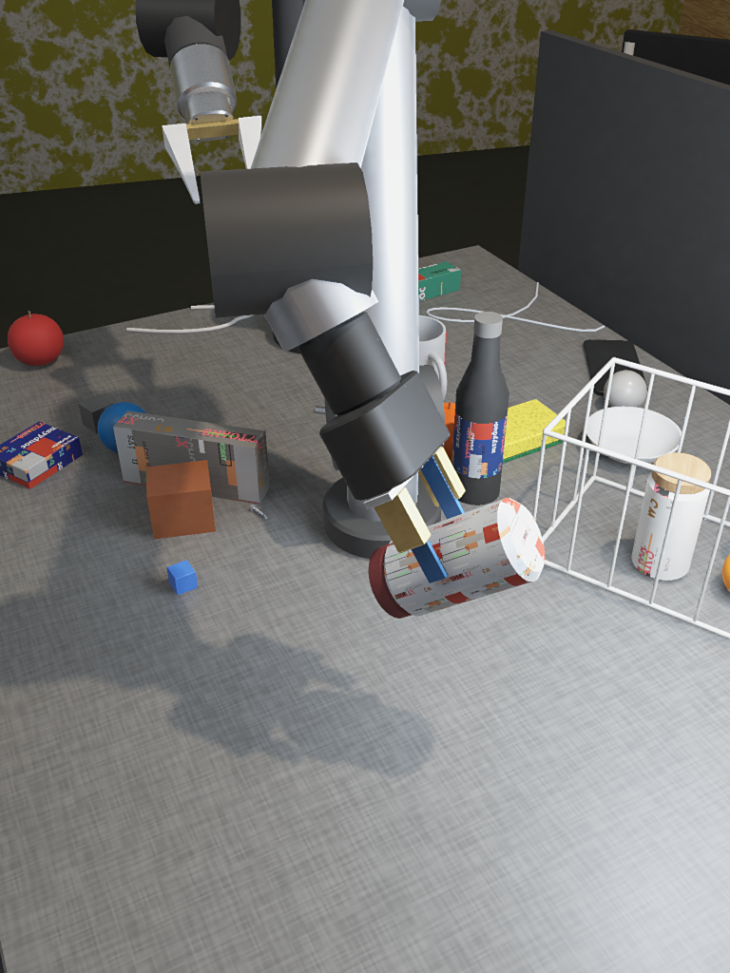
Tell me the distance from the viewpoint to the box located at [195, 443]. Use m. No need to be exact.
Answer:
about 1.1m
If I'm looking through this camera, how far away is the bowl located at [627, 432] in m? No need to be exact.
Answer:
about 1.3m
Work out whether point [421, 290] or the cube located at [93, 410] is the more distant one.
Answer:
point [421, 290]
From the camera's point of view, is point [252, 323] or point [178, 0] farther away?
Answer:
point [252, 323]
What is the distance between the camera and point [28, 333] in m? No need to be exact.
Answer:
about 1.4m
